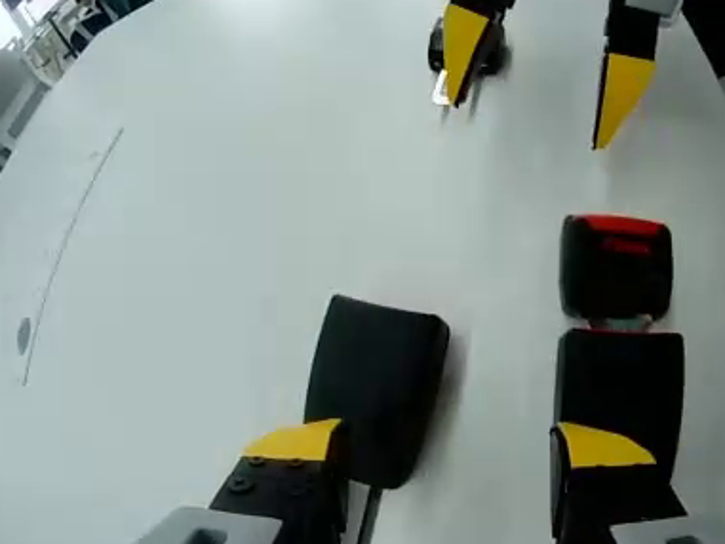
| the point at [158, 116] depth from viewpoint (metres) | 0.362 |
| the point at [617, 124] depth from viewpoint (metres) | 0.140 |
| the point at [377, 478] depth from viewpoint (metres) | 0.147 |
| the point at [526, 282] depth from viewpoint (metres) | 0.178 |
| the point at [625, 202] depth from viewpoint (metres) | 0.175 |
| the point at [217, 457] depth from viewpoint (metres) | 0.194 |
